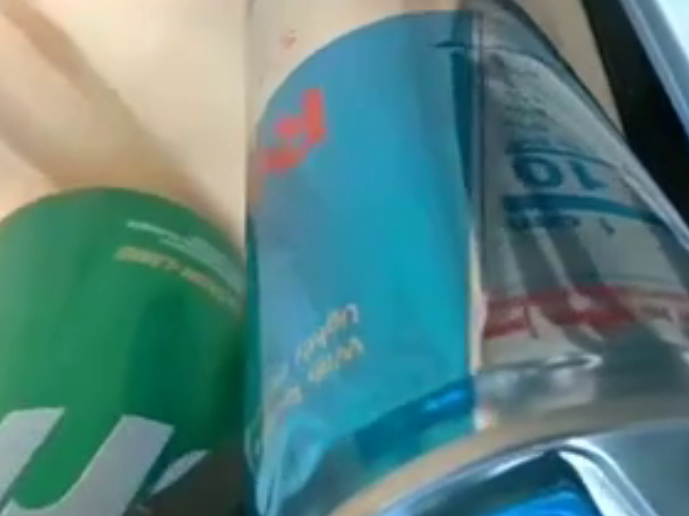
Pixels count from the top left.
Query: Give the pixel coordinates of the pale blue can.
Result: (475, 445)
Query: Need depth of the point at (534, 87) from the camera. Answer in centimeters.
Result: 9.1 cm.
